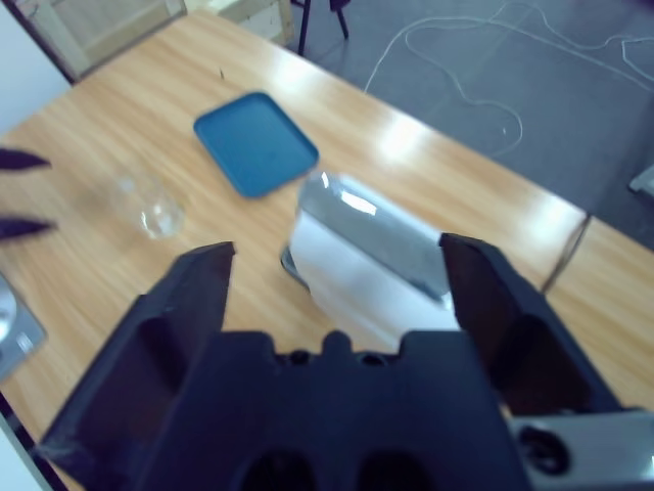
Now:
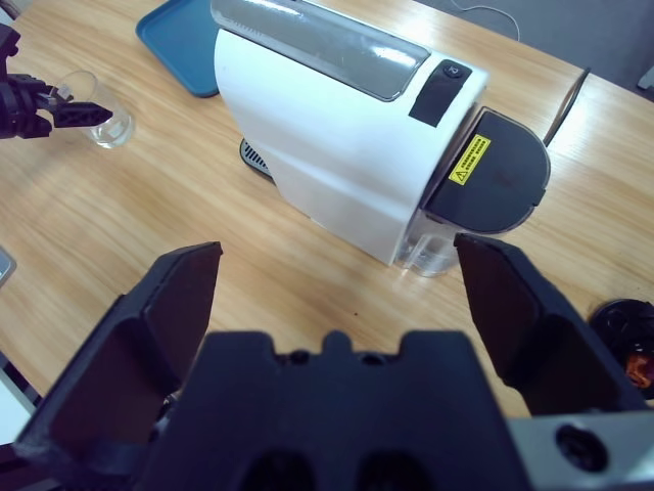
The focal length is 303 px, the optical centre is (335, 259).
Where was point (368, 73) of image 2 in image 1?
[424, 274]
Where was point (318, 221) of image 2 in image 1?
[345, 332]
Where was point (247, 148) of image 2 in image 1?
[287, 253]
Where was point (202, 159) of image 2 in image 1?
[243, 255]
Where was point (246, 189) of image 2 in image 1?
[280, 290]
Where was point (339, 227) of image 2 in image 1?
[366, 345]
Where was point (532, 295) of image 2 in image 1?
on the gripper
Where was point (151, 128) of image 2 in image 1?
[198, 219]
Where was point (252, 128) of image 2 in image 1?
[310, 272]
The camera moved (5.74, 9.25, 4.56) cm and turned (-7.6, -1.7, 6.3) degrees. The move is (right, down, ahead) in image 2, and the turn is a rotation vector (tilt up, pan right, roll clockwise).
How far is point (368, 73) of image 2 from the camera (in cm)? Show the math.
Same point in image 1: (424, 274)
Lens distortion: small
Without the rotation = (424, 274) rotated by (7.6, 1.7, -6.3) degrees = (433, 223)
Disparity in y = 223 - 73 = 150 px
Pixels from centre = 223 - 259 = -36 px
Depth = (focal length * move down - pixels from centre * move ahead) / disparity = (303 * 9.25 - (-36) * 4.56) / 150 = (2802.75 - (-164.16)) / 150 = 2966.91 / 150 = 19.8 cm
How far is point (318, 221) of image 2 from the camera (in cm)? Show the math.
Same point in image 1: (345, 332)
Lens distortion: small
Without the rotation = (345, 332) rotated by (7.6, 1.7, -6.3) degrees = (359, 289)
Disparity in y = 289 - 221 = 68 px
Pixels from centre = 289 - 259 = 30 px
Depth = (focal length * move down - pixels from centre * move ahead) / disparity = (303 * 9.25 - 30 * 4.56) / 68 = (2802.75 - 136.8) / 68 = 2665.95 / 68 = 39.2 cm
